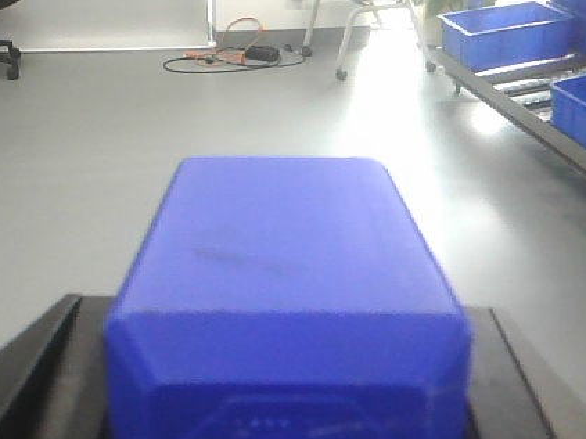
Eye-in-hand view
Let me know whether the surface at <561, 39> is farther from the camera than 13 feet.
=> nope
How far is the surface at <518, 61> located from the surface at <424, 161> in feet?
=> Close to 2.2 feet.
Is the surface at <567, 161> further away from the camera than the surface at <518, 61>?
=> nope
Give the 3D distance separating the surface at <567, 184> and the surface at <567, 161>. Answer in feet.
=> 0.6 feet
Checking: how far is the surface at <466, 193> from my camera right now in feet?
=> Roughly 7.9 feet from the viewpoint.
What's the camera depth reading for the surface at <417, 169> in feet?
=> Depth: 8.4 feet.
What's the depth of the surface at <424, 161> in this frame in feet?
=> About 8.6 feet.
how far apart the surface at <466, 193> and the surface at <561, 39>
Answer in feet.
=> The distance is about 3.1 feet.
